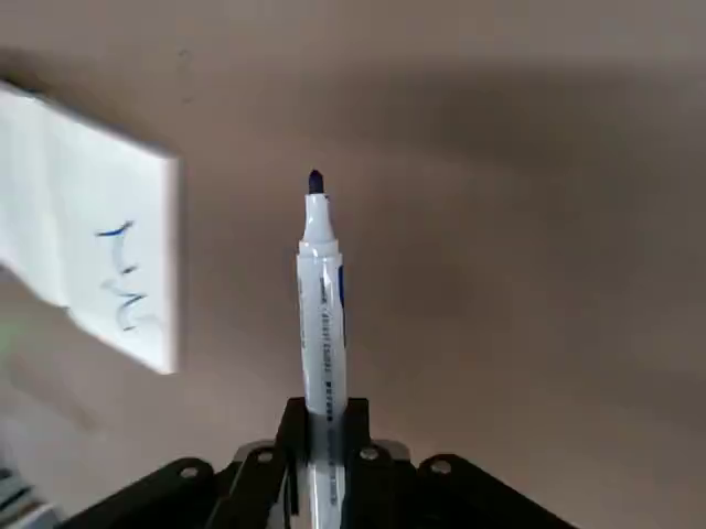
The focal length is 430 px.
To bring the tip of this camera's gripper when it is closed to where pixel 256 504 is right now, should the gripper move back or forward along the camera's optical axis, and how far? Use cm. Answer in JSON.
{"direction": "back", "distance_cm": 7.1}

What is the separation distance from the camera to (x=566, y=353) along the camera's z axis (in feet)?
0.70

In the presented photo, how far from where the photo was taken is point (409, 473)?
4.23 inches

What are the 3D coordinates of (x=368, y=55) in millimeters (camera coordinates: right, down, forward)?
(7, -102, 205)

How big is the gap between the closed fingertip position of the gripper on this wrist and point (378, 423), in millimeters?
149

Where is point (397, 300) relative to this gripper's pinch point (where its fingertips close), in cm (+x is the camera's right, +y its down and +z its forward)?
(3.4, -3.5, 9.3)

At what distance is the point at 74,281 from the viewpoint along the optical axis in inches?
15.73

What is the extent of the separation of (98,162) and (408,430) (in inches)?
11.69

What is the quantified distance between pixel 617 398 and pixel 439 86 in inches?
6.83

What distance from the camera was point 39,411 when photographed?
0.62m

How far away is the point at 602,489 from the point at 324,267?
0.21 meters

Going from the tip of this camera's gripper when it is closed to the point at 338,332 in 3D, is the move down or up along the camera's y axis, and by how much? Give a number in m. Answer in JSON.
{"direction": "up", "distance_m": 0.034}

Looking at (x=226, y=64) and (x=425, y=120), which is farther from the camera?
(x=226, y=64)

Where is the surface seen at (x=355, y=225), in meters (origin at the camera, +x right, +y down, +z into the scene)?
(0.001, -0.023, 0.243)

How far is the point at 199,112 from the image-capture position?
10.54 inches

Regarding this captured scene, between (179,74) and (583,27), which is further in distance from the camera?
(179,74)

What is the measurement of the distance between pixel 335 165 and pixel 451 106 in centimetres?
7.0

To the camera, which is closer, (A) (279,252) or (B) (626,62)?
(B) (626,62)

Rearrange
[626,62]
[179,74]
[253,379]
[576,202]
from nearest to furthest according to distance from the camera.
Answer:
1. [626,62]
2. [576,202]
3. [179,74]
4. [253,379]

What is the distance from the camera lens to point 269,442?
117 mm

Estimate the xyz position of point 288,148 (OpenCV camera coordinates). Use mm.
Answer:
(-38, -68, 245)

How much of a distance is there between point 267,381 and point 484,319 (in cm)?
18.6

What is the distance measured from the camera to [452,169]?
20.6 centimetres

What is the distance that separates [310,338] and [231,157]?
0.17 m

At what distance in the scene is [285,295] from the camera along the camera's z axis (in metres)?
0.29

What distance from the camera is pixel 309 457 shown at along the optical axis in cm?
13.8

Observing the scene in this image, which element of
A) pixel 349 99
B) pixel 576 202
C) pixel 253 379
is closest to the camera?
pixel 576 202
